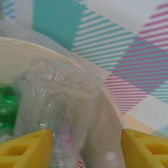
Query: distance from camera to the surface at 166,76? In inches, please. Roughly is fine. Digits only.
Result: 9
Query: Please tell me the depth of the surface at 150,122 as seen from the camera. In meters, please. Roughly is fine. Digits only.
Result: 0.32
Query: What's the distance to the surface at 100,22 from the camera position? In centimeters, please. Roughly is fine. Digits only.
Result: 21
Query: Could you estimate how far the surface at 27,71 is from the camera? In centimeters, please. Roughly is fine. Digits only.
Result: 20
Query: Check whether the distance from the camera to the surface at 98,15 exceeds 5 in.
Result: Yes.
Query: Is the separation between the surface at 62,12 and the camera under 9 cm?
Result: No.
